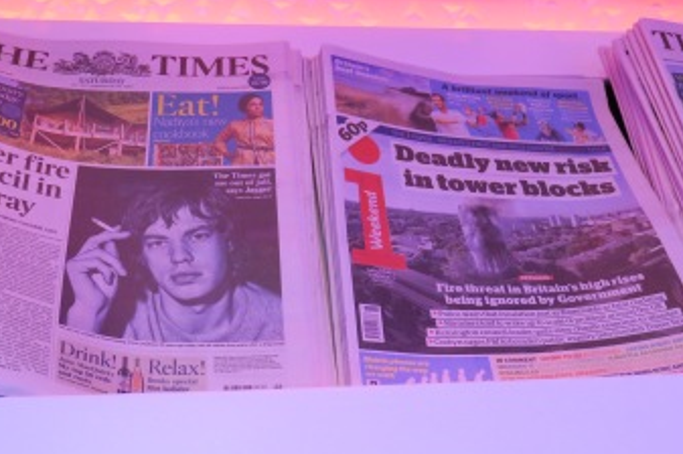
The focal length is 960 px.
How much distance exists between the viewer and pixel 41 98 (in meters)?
0.73

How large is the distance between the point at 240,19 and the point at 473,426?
0.87m

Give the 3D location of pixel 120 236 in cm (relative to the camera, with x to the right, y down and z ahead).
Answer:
(-15, 1, 63)

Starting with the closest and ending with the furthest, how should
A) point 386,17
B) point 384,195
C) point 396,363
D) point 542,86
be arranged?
point 396,363 < point 384,195 < point 542,86 < point 386,17

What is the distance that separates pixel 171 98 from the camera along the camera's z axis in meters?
0.77

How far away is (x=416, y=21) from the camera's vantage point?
1260mm

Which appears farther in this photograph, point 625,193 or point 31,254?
point 625,193

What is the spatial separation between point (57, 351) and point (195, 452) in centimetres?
16

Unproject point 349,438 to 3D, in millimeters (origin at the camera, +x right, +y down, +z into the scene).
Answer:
(3, 94, 440)

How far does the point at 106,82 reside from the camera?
2.54ft

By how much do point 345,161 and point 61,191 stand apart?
21 centimetres

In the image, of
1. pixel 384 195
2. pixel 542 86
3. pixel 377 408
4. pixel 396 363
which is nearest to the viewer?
pixel 377 408

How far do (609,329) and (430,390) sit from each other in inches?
8.4

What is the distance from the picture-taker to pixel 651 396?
0.47m

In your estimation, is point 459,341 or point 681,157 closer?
point 459,341

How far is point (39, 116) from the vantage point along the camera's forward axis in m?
0.71

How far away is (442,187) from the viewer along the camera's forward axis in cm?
72

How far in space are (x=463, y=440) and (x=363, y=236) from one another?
0.24 m

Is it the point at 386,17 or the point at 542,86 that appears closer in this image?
the point at 542,86

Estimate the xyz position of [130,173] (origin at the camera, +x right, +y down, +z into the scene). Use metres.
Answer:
(-0.15, -0.04, 0.69)

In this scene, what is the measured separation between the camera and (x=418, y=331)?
0.61 meters

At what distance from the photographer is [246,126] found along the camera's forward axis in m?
0.74

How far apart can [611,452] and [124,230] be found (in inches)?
13.5
